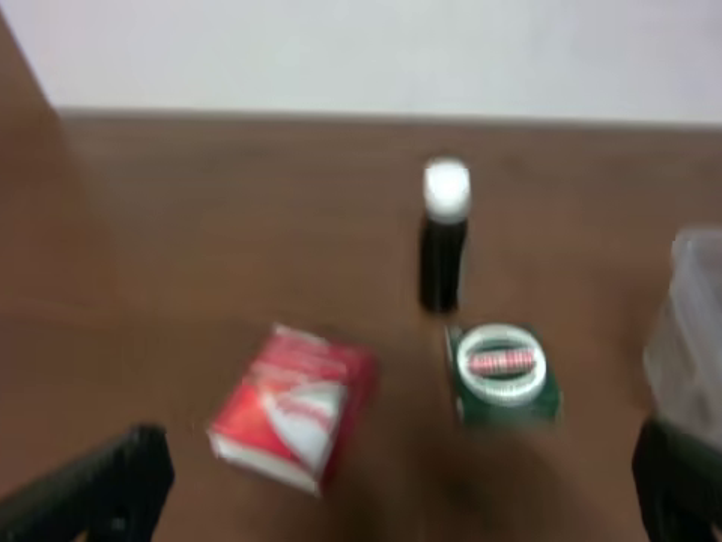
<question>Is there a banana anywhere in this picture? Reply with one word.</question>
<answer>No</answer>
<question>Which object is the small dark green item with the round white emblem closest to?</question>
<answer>It is right next to the black cylinder with a white cap.</answer>
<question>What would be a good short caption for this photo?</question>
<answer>Small items on a brown table</answer>
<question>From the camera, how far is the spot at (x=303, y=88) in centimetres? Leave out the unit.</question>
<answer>61.7</answer>
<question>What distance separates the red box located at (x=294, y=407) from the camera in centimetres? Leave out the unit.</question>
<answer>28.5</answer>
